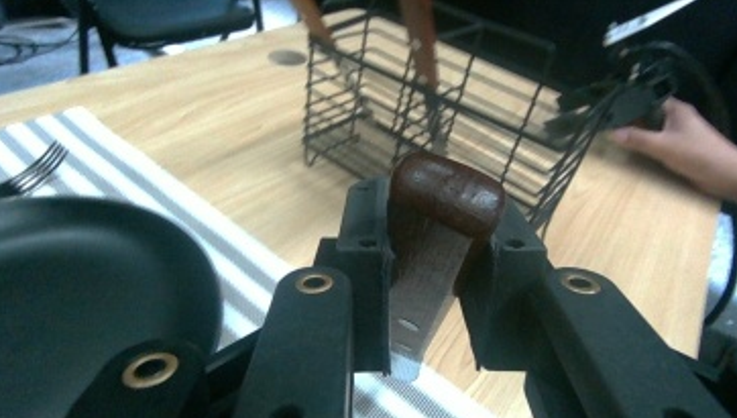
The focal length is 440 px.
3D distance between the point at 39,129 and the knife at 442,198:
442 mm
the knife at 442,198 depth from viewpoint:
78 mm
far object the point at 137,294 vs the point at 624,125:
the point at 624,125
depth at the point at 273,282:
303 mm
